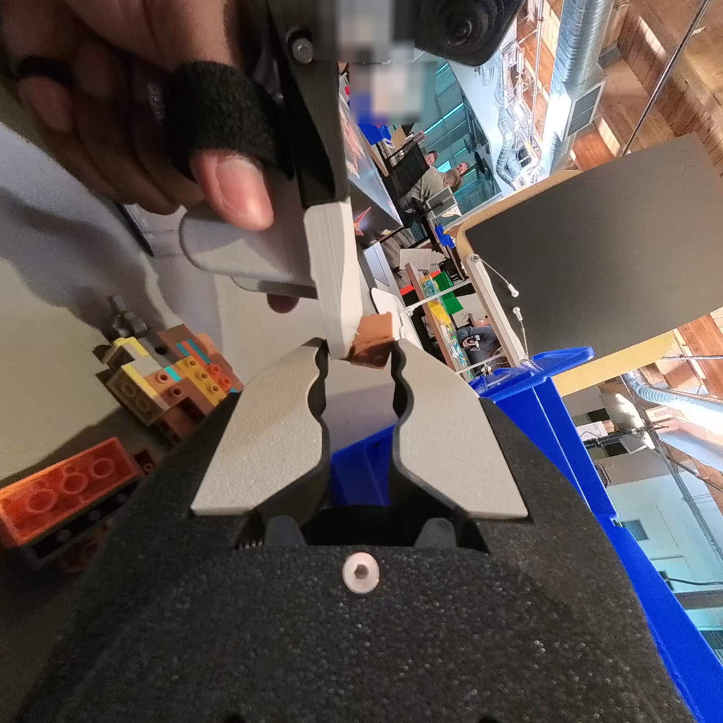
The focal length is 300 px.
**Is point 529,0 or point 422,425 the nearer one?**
point 422,425

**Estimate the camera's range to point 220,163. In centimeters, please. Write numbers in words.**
nine centimetres

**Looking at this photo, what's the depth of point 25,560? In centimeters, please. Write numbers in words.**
eight centimetres

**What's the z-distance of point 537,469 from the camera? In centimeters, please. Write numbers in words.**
seven centimetres

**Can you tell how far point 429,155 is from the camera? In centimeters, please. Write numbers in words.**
three hundred eighty-six centimetres

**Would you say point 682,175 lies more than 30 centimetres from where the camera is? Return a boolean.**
true

